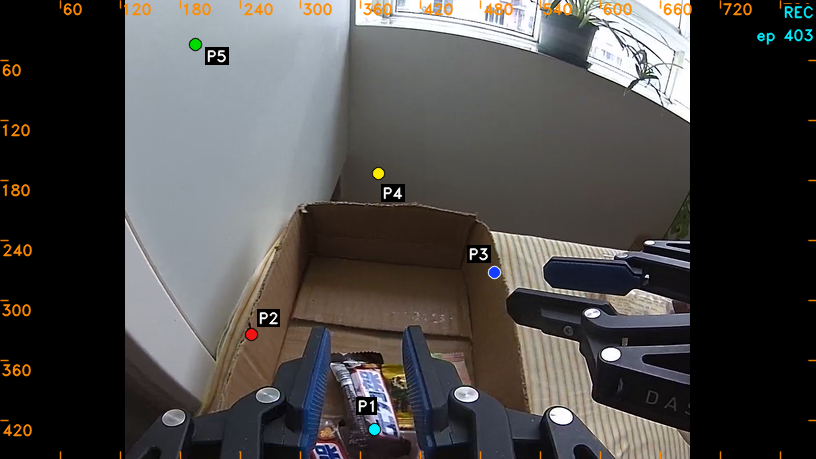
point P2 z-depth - 17 cm
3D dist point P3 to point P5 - 26 cm
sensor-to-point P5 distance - 13 cm
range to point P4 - 79 cm
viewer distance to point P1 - 16 cm
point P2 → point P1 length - 10 cm
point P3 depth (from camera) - 24 cm
